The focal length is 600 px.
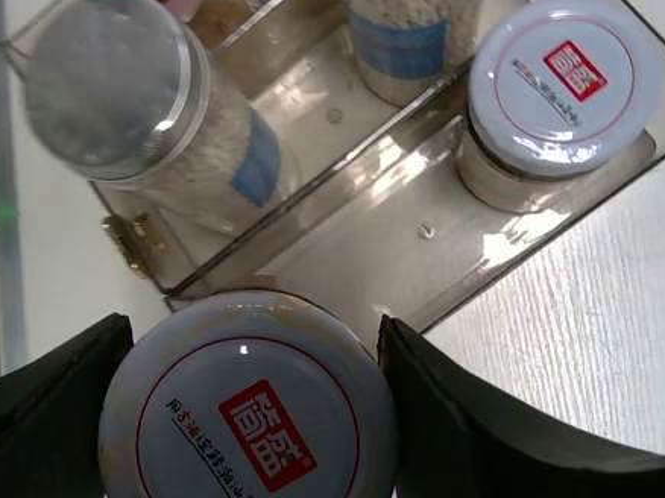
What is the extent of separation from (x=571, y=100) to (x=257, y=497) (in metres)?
0.17

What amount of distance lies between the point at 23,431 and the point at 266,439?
44 mm

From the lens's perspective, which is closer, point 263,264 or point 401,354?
point 401,354

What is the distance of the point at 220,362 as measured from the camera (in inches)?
4.41

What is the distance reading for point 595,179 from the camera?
0.30 meters

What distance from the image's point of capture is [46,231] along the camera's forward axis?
13.46 inches

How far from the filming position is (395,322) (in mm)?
142

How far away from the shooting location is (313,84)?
326mm

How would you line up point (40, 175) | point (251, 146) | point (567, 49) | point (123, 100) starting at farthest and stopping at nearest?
1. point (40, 175)
2. point (251, 146)
3. point (567, 49)
4. point (123, 100)

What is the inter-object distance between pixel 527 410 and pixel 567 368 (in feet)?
0.72

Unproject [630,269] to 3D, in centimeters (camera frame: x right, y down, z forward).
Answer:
(14.1, 1.0, 29.3)

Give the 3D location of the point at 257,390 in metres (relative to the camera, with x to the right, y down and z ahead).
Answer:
(-0.014, 0.027, 0.112)

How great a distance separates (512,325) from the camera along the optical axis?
0.977ft

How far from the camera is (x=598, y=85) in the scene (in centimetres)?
20.7

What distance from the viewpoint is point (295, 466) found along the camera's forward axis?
11.2cm

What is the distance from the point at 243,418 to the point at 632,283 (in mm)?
241

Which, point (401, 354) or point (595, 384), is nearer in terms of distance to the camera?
point (401, 354)

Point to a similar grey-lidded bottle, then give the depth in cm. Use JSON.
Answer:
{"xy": [565, 73], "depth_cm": 20.9}
